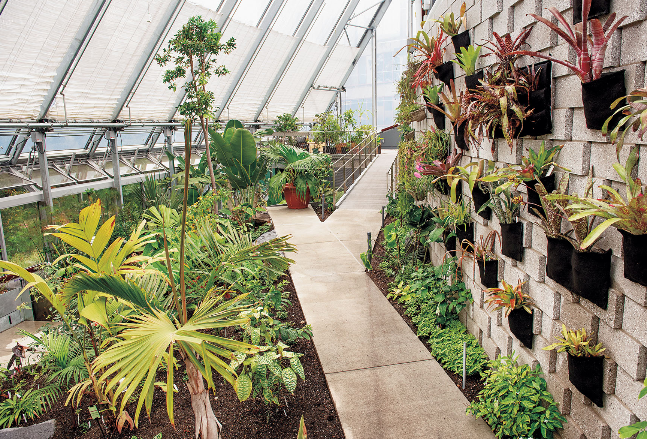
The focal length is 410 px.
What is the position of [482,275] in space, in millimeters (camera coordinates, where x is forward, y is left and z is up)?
(2703, -1043, -367)

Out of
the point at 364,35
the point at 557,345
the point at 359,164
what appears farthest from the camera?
the point at 364,35

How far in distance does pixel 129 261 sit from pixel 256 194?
5871mm

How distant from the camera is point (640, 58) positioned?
4.78 ft

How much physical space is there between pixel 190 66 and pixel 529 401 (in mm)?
6824

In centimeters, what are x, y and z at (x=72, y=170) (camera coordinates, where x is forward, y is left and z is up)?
(897, 548, 108)

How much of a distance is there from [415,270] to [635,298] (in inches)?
108

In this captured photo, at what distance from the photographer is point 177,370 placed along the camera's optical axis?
3024 mm

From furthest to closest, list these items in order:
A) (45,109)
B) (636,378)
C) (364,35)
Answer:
(364,35), (45,109), (636,378)

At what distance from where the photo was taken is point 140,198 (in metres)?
8.52

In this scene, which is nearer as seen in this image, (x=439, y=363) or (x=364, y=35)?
(x=439, y=363)

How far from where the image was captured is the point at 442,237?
140 inches

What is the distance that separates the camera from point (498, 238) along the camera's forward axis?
271cm

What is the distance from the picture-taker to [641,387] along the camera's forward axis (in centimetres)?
152

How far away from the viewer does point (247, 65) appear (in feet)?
36.7

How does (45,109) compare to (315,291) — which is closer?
(315,291)

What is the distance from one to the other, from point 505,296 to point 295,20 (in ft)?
38.2

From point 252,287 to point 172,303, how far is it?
2.84ft

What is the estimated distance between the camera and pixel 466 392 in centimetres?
266

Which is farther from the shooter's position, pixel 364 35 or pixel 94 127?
pixel 364 35

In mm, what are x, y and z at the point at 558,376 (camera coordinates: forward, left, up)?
(2050, -1172, -784)

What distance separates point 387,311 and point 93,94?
6.88 m

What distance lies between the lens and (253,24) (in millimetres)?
10487
